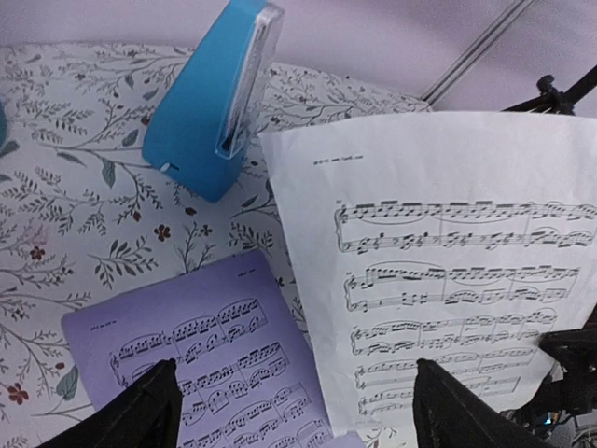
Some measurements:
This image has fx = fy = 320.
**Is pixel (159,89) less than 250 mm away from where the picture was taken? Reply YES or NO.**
NO.

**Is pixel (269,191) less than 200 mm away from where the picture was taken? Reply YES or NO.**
NO.

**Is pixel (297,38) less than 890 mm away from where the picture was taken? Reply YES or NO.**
YES.

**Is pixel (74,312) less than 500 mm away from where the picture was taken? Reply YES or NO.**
YES.

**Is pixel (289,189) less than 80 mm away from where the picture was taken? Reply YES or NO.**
NO.

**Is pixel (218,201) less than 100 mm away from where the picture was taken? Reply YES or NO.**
NO.

